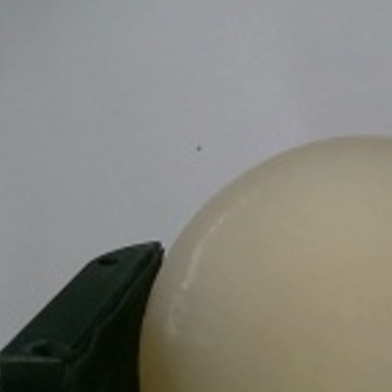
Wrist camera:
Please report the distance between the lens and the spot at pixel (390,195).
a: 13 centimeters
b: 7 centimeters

b

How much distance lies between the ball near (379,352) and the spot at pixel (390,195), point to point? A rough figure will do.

2 centimeters

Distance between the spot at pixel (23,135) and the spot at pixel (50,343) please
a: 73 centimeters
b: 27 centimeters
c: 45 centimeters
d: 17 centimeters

d

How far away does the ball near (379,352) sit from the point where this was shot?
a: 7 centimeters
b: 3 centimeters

a

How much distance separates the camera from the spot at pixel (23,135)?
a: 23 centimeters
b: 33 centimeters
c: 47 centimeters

a

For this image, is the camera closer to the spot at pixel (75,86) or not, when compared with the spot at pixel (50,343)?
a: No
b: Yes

a

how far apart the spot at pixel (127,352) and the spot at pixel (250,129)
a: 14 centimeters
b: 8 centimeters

a

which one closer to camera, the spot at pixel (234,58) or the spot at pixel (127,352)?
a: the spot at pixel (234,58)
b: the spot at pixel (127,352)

b

